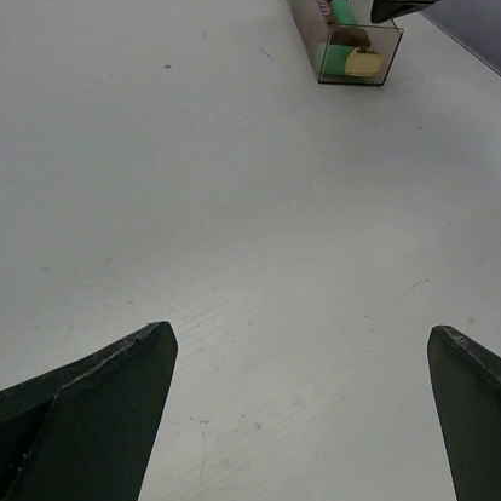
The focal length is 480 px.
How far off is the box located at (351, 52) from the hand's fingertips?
About 16.9 in.
